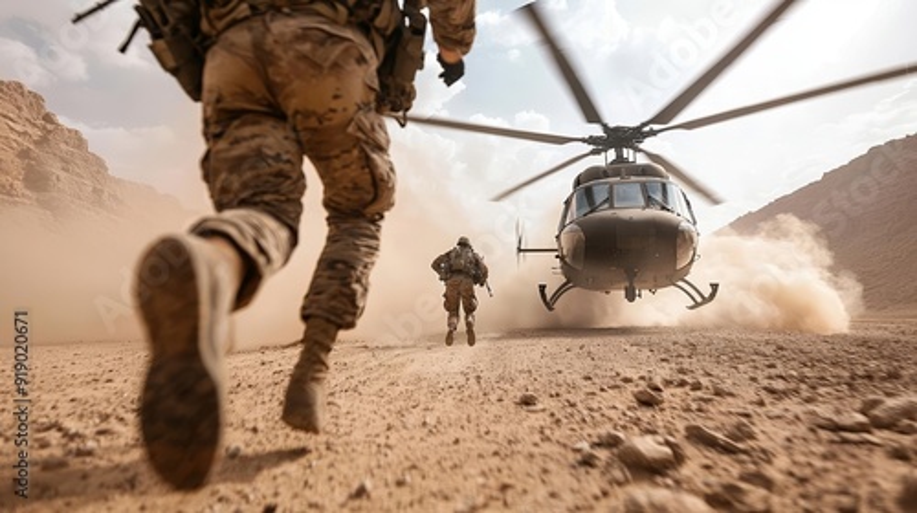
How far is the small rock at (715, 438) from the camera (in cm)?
119.0
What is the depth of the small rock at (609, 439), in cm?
123.2
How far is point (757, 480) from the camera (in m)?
0.96
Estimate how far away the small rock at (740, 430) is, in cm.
124.6
